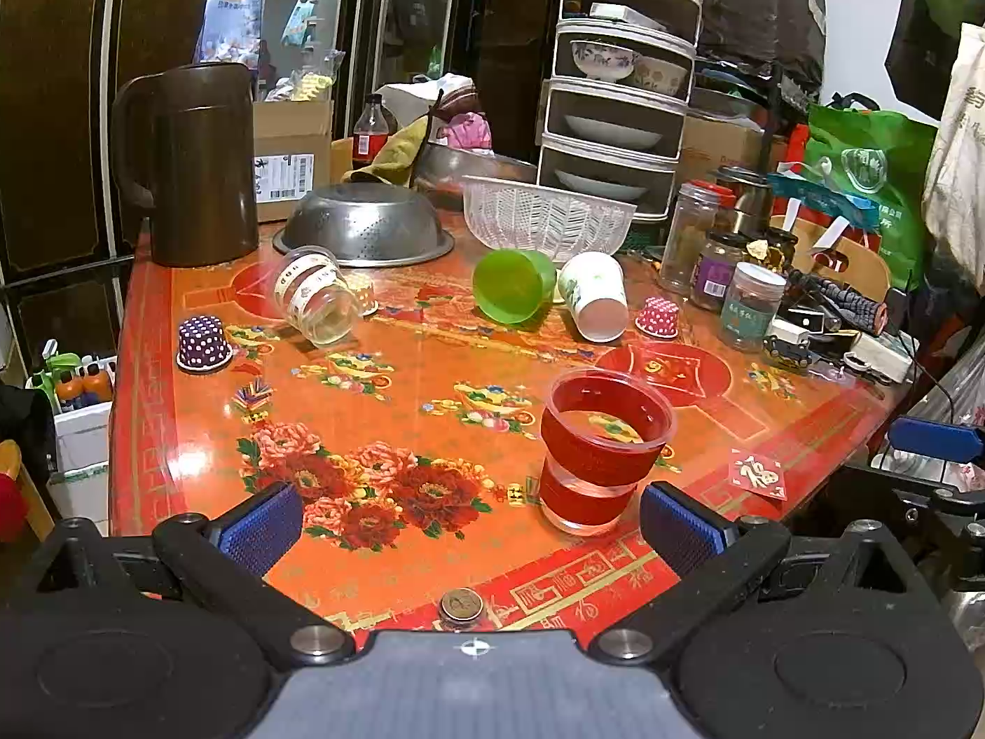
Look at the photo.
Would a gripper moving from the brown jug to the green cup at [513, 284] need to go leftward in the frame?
no

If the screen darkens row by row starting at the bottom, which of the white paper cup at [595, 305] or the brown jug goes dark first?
the white paper cup

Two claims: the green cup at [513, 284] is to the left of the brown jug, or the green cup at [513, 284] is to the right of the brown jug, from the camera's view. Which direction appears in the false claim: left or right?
left

